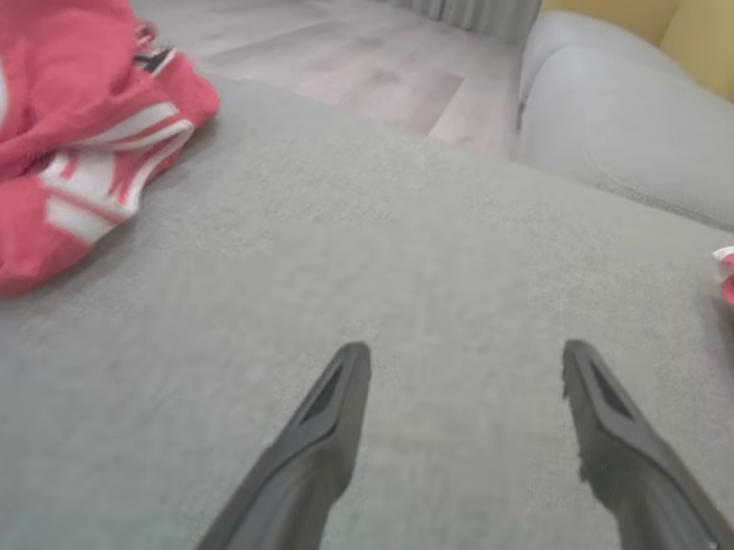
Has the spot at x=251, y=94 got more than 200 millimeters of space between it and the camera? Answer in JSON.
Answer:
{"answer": true}
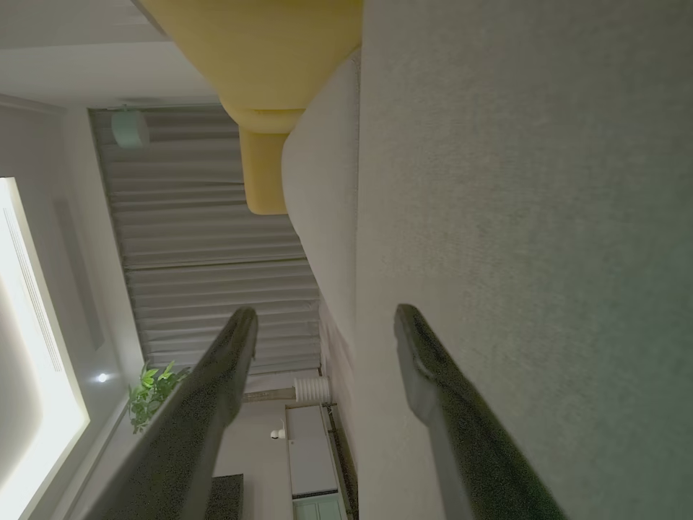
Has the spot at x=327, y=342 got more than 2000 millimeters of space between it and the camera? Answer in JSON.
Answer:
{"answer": true}
